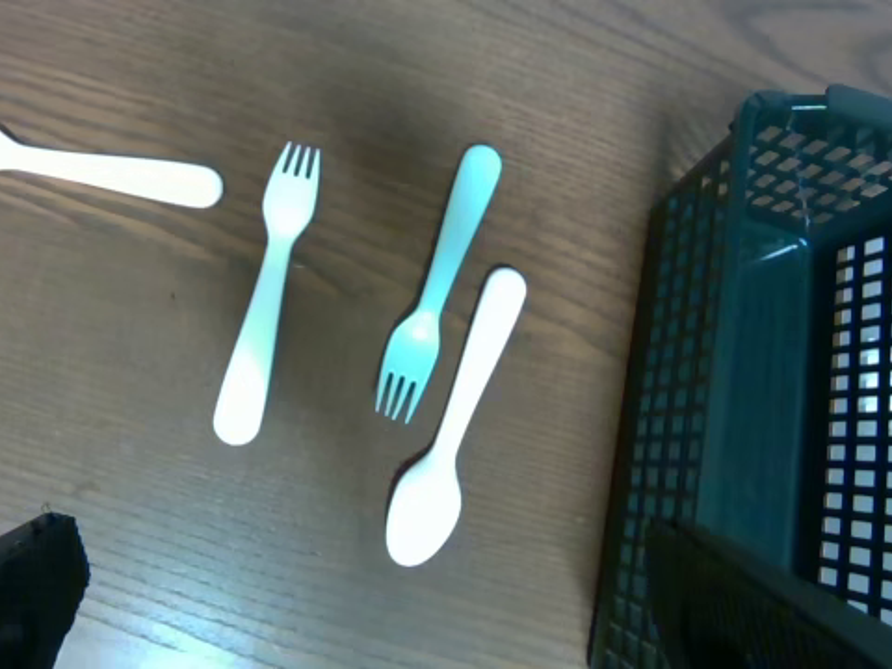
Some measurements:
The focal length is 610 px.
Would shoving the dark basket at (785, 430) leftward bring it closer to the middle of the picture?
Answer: yes
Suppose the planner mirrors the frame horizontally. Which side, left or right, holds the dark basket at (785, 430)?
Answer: left
